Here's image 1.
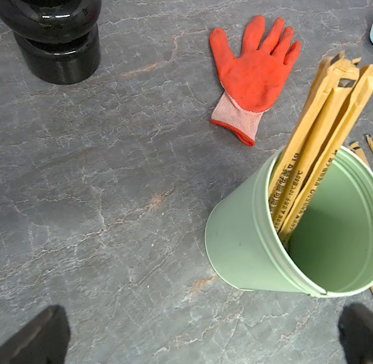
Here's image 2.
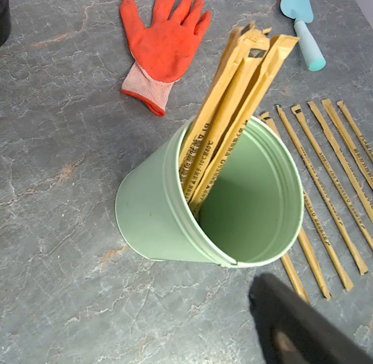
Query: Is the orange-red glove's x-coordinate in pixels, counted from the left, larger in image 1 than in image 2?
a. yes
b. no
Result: a
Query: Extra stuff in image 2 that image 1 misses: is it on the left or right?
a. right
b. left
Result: a
